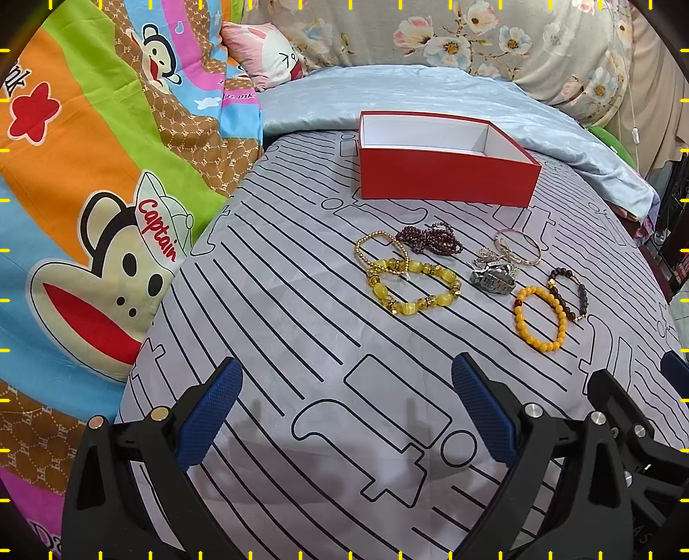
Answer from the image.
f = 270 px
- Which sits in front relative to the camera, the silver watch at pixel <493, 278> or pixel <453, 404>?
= pixel <453, 404>
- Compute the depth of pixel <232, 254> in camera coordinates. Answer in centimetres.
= 25.9
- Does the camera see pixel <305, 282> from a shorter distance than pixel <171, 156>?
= Yes
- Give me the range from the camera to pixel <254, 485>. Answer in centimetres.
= 12.5
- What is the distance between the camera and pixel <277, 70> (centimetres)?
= 75.1
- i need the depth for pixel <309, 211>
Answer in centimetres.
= 29.7
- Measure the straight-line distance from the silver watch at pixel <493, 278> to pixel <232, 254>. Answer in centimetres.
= 25.3
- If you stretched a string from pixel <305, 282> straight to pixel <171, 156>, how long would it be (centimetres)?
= 29.0
